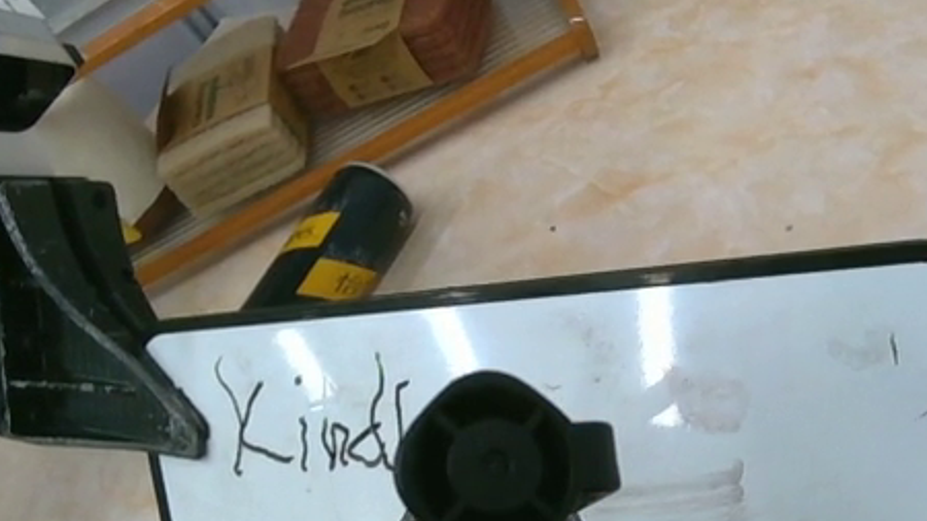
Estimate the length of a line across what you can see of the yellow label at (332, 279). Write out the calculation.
Real size ≈ 4.3 cm
Endpoints: (307, 276), (373, 285)
Apparent size = √((373 - 307)² + (285 - 276)²) = 67 px
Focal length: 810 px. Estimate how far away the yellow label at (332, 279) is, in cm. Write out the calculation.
Distance = focal length × real size / apparent size = 810 × 4.3 / 67 = 52.0 cm
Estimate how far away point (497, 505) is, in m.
0.08
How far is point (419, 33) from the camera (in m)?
0.55
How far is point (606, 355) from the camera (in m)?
0.24
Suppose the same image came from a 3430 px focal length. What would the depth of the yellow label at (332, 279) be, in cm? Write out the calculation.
Distance = focal length × real size / apparent size = 3430 × 4.3 / 67 = 220.1 cm
